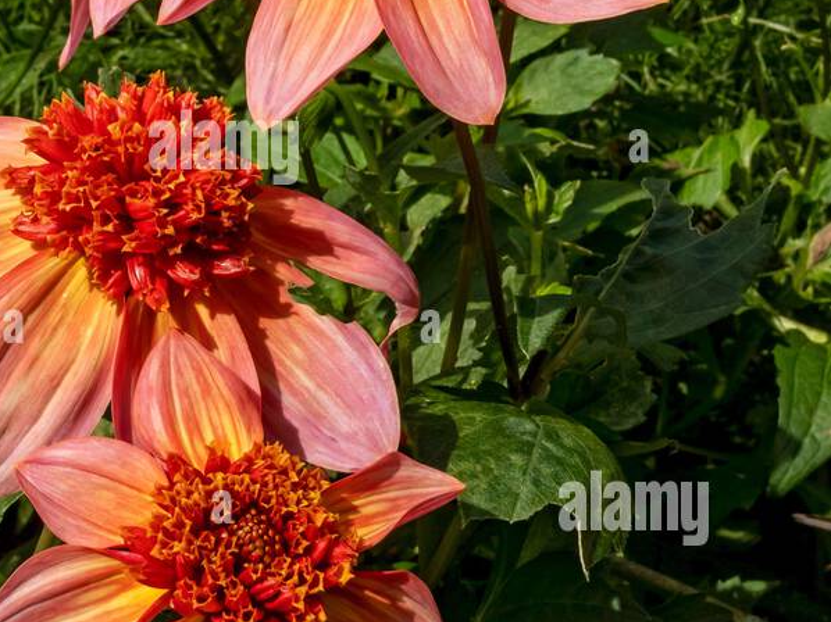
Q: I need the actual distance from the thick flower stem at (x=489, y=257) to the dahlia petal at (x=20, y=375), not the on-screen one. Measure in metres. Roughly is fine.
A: 0.08 m
